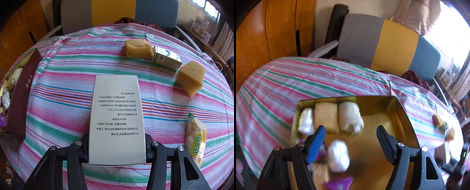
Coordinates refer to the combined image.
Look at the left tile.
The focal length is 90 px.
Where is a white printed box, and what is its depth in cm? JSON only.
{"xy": [117, 121], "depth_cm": 8.0}
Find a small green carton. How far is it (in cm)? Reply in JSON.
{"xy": [166, 59], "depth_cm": 16.2}
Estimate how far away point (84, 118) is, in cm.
13.0
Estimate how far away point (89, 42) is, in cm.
22.2
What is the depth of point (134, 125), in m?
0.078
